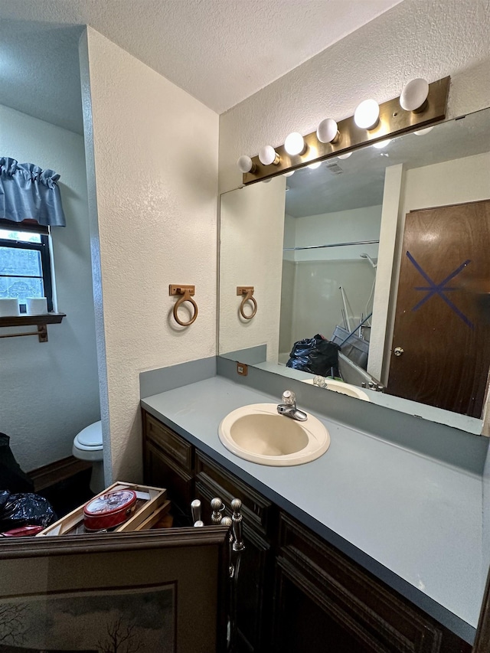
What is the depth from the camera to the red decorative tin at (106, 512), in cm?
103.1
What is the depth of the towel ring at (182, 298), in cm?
144.5
